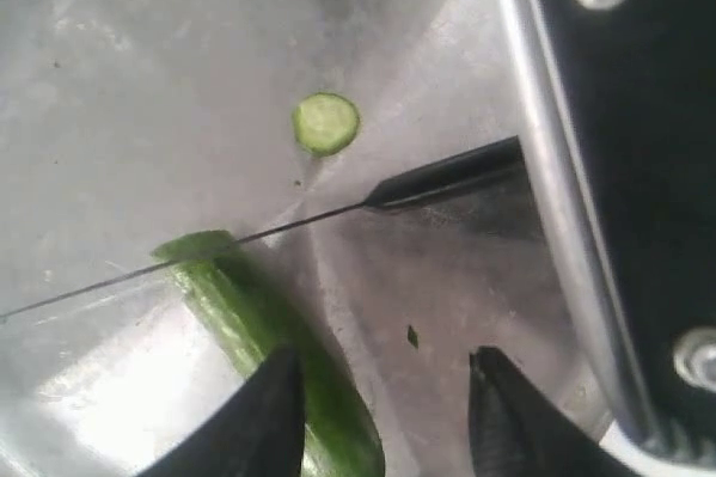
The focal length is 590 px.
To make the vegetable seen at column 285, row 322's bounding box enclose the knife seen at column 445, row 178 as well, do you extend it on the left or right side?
right

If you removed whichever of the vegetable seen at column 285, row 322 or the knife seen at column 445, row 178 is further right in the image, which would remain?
the vegetable

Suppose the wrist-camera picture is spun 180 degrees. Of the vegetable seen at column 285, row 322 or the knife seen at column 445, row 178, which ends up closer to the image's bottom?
the knife

